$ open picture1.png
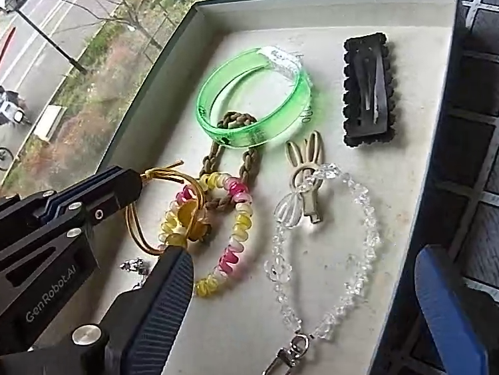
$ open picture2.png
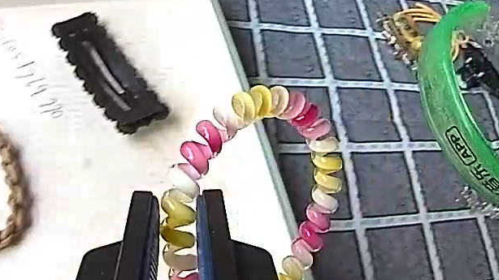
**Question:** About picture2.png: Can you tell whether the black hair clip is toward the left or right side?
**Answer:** Left.

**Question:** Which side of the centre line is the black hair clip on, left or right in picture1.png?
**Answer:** Right.

